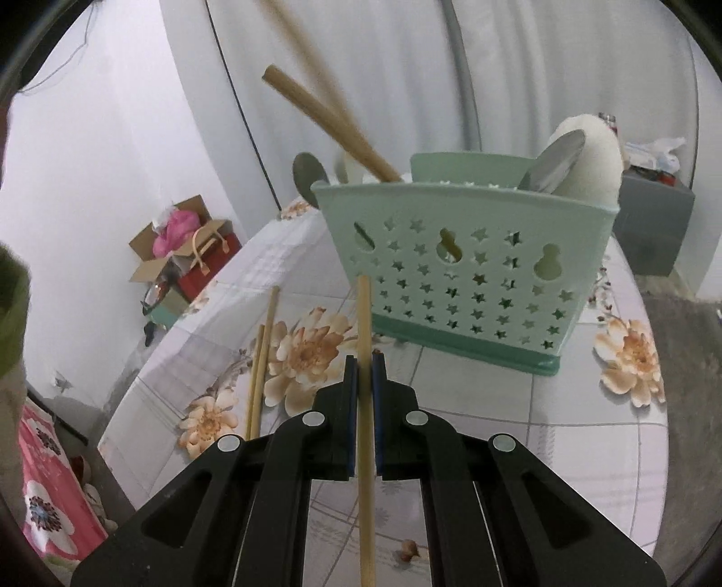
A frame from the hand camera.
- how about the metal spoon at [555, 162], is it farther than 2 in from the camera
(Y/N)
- Y.
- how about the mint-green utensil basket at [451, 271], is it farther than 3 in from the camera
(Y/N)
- Y.
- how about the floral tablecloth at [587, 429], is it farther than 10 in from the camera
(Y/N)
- N.
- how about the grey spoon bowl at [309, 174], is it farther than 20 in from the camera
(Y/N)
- N.
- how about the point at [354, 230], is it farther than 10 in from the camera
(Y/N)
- N.
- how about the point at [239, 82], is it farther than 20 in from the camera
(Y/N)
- Y.
